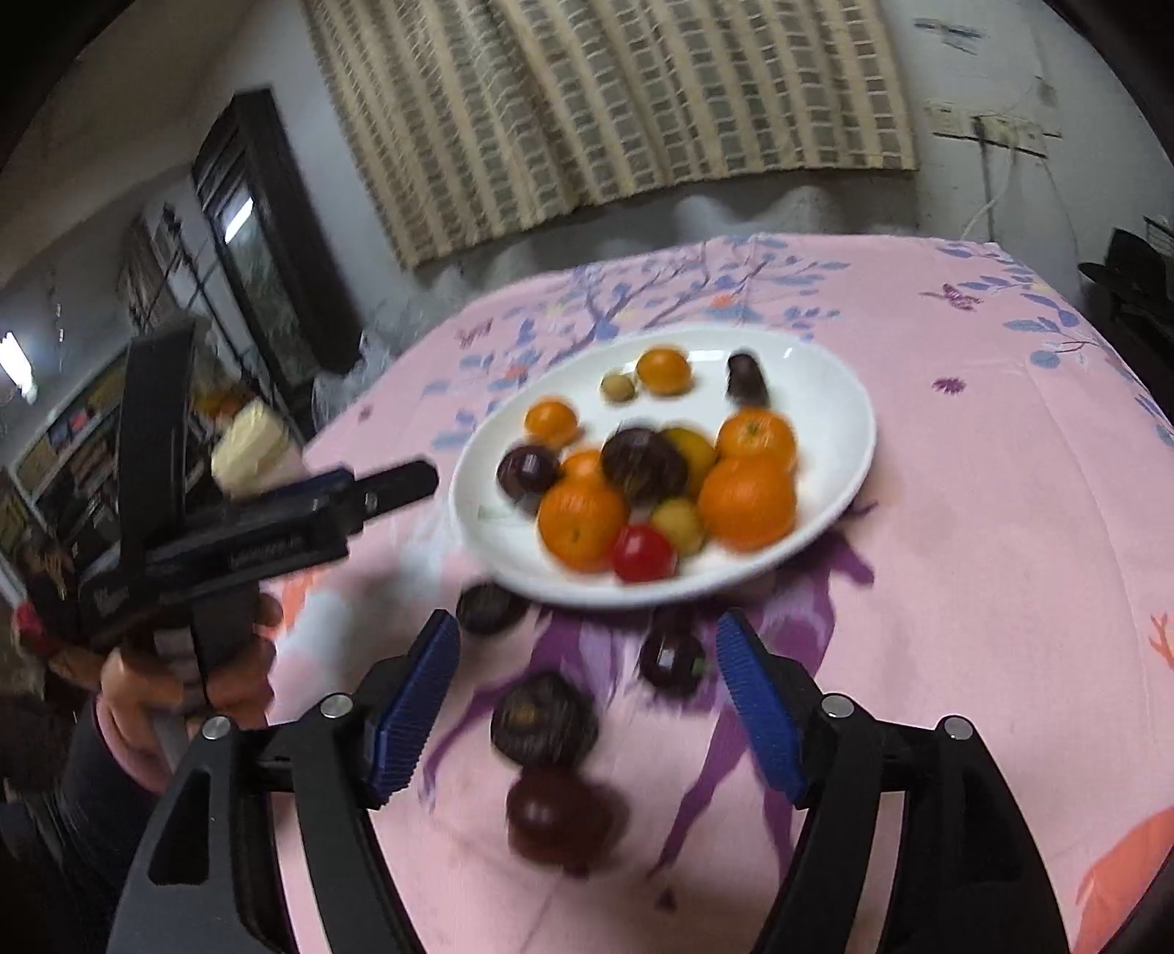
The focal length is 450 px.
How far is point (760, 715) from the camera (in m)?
0.083
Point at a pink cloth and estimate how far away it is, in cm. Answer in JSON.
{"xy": [960, 534], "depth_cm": 16.5}
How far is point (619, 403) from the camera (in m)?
0.332
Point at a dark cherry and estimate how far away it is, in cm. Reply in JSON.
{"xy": [560, 823], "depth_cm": 11.6}
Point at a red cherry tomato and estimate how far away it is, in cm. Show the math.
Position in the image: (642, 555)
Edges: (612, 553), (676, 553)
Size in the image = 676 - 612 = 64 px
Physical size ≈ 2.6 cm
Depth = focal length · physical size / size in the image = 450 · 2.6 / 64 = 18.3 cm
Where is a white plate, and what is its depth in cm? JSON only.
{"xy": [817, 392], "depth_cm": 25.1}
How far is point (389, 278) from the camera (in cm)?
133.8
